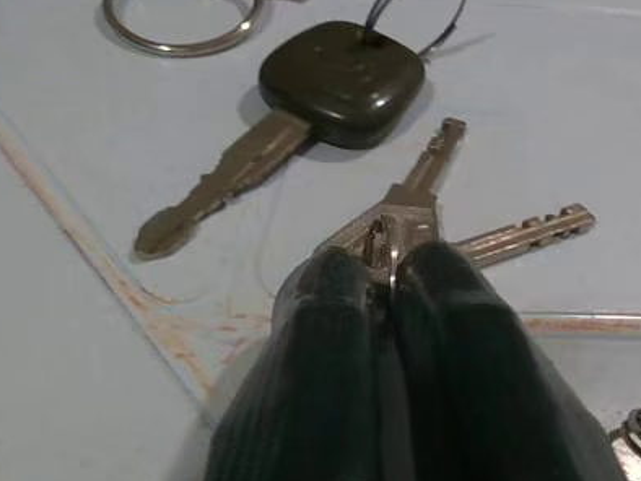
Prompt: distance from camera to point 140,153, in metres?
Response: 0.135 metres, roughly.

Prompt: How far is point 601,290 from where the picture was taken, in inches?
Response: Somewhere near 4.6 inches.

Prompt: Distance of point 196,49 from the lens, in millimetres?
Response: It's roughly 156 millimetres from the lens.

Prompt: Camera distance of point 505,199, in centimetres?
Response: Depth: 13.0 centimetres.

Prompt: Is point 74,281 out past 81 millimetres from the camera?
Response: Yes.

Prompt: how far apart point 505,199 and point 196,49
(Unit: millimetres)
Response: Around 80 millimetres.

